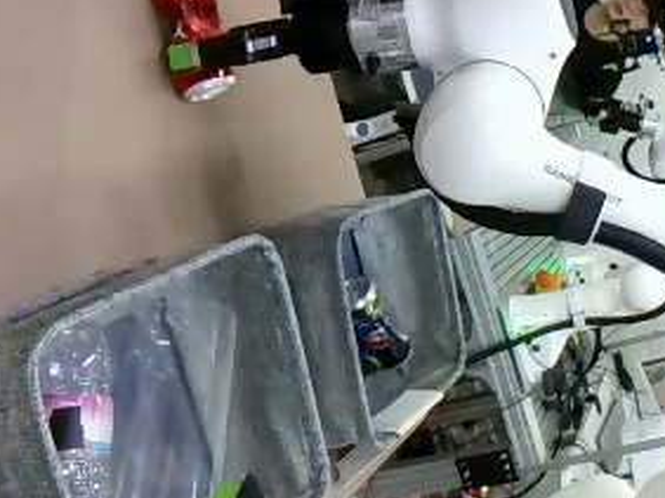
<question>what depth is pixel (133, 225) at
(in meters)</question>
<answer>Around 0.683 meters.</answer>
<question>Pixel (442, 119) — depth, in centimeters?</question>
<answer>Maybe 61.8 centimeters.</answer>
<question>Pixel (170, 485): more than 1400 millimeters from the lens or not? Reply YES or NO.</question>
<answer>NO.</answer>
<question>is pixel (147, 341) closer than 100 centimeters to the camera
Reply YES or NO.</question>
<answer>YES.</answer>
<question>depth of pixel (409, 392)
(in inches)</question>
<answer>It's roughly 36.3 inches from the lens.</answer>
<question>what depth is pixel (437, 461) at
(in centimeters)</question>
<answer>Around 217.0 centimeters.</answer>
